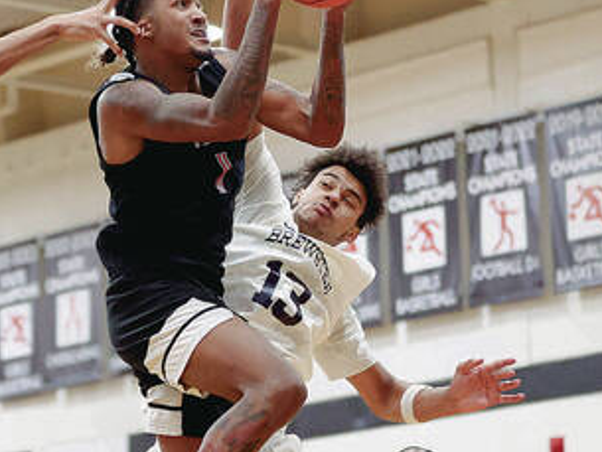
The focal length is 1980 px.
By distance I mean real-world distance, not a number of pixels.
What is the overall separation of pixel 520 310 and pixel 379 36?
377 centimetres

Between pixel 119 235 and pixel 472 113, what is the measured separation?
15036 mm

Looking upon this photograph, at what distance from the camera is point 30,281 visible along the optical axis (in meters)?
24.6

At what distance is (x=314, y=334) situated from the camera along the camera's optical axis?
21.7 feet

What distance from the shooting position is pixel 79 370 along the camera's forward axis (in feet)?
78.6

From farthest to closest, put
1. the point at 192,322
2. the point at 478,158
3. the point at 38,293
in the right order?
the point at 38,293
the point at 478,158
the point at 192,322

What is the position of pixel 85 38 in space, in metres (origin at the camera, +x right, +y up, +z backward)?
(-0.62, 0.54, -5.77)

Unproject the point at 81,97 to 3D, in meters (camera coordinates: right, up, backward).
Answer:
(-2.78, 1.63, -25.17)

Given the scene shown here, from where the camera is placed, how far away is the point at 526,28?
20.6m

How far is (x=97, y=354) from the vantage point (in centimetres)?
2376

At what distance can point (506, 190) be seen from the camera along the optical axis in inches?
790

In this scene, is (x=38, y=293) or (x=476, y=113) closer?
(x=476, y=113)

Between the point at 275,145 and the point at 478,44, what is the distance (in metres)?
2.55

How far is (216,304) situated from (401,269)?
1510cm

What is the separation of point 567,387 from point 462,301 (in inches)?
58.6

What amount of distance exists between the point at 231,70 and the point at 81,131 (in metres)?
19.4

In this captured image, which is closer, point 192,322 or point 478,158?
point 192,322

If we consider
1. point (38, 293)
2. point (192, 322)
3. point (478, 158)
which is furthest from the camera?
point (38, 293)

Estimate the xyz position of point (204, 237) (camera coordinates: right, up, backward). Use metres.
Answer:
(-0.29, -0.04, -5.93)

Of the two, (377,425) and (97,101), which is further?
(377,425)

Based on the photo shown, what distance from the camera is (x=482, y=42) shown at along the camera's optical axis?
68.4 feet

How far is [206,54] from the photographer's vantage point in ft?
19.8

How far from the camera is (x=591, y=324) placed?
63.8ft
